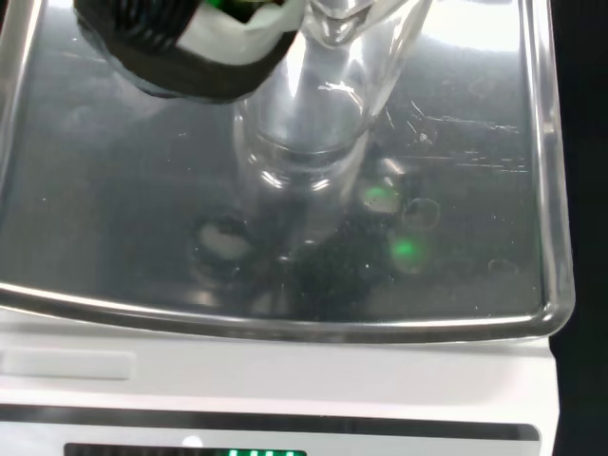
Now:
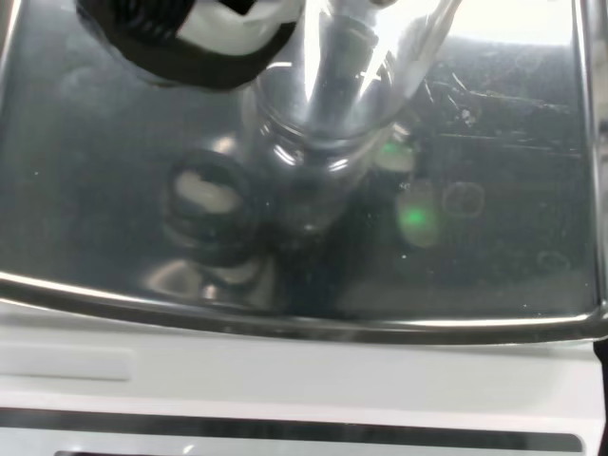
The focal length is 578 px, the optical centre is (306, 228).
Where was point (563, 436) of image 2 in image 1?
[519, 424]
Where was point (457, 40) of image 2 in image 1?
[416, 69]
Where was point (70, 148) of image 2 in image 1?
[74, 178]
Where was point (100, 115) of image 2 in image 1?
[99, 148]
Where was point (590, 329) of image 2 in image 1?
[535, 326]
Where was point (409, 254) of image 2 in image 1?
[373, 263]
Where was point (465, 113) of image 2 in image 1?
[423, 136]
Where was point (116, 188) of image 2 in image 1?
[114, 212]
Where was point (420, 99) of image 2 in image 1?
[382, 124]
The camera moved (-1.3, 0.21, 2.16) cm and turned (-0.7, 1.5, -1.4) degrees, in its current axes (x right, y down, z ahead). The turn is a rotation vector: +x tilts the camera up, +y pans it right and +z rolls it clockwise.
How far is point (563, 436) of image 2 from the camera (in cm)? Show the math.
In image 1: (519, 424)
Lens distortion: small
Corrected for the turn = (519, 424) rotated by (0.7, -1.5, 1.4) degrees = (496, 419)
Parallax in x = 496 - 563 = -67 px
Pixels from centre = 496 - 306 = 190 px
Depth = (focal length * move right - pixels from centre * move ahead) / parallax = (578 * (-1.3) - 190 * 2.16) / (-67) = (-751.4 - 410.4) / (-67) = -1161.8 / (-67) = 17.3 cm
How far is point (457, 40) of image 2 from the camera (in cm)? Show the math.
In image 1: (416, 69)
Lens distortion: small
Corrected for the turn = (416, 69) rotated by (0.7, -1.5, 1.4) degrees = (405, 65)
Parallax in x = 405 - 457 = -52 px
Pixels from centre = 405 - 306 = 99 px
Depth = (focal length * move right - pixels from centre * move ahead) / parallax = (578 * (-1.3) - 99 * 2.16) / (-52) = (-751.4 - 213.84) / (-52) = -965.24 / (-52) = 18.6 cm
